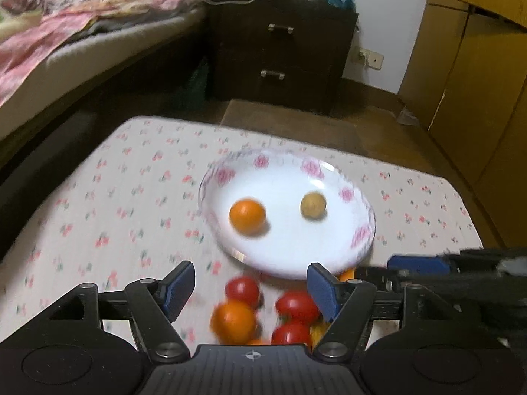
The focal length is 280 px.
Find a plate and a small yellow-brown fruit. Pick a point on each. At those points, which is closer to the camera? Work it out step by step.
Plate: pixel (272, 177), depth: about 33.9 cm
Small yellow-brown fruit: pixel (314, 203), depth: about 29.0 cm
Compare the depths: 29.0 < 33.9
Closer to the camera: small yellow-brown fruit
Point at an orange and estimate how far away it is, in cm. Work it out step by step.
Location: (246, 214)
Opposite edges: (229, 217), (265, 217)
Span in pixels = 265 - 229 = 36 px
Actual span: about 3.5 cm
Distance from the camera = focal length * actual span / span in pixels = 280 * 3.5 / 36 = 27.2 cm
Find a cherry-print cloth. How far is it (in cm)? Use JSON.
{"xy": [122, 219], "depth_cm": 26.7}
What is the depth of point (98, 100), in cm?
37.9
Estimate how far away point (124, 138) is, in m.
0.377
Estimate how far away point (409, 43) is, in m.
1.122
